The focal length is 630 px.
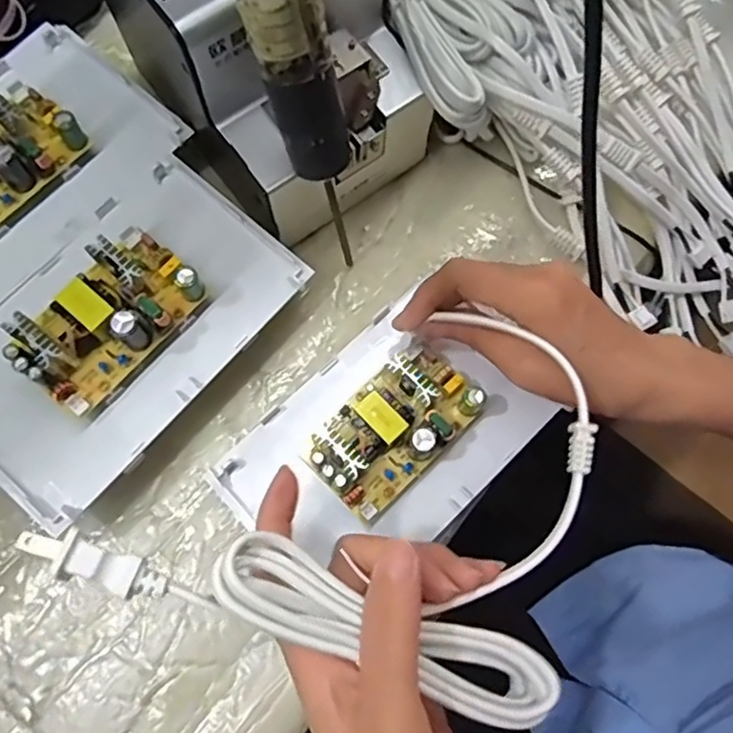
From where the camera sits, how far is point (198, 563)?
14.19 inches

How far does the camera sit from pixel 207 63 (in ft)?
1.03

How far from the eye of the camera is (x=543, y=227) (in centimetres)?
41.6

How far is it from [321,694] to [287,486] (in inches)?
3.37

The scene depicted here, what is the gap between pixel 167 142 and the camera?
1.266 feet

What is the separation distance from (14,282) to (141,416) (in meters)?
0.11

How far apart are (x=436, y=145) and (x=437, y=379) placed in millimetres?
175

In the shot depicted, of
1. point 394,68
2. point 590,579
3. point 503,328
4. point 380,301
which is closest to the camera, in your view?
point 503,328

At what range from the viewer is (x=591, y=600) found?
49.3cm

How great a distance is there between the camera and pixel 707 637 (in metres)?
0.43

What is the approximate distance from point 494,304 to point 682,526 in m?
0.76

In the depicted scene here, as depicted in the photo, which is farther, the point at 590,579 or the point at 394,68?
the point at 590,579

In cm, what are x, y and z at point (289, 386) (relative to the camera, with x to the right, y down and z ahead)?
(-4.8, 1.2, 39.3)

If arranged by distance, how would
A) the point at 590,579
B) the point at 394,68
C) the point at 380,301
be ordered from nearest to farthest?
the point at 394,68
the point at 380,301
the point at 590,579

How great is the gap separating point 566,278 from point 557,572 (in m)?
0.79

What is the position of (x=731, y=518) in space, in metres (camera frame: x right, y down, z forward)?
(0.490, 0.204, 0.852)

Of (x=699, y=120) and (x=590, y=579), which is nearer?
(x=699, y=120)

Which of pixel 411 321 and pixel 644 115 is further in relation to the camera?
pixel 644 115

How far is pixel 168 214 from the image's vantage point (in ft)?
1.23

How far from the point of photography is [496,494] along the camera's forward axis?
0.73m

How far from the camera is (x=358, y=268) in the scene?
0.42 metres

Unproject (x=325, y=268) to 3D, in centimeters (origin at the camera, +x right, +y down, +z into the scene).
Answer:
(-2.7, -6.5, 41.6)

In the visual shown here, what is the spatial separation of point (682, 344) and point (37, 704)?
15.71 inches
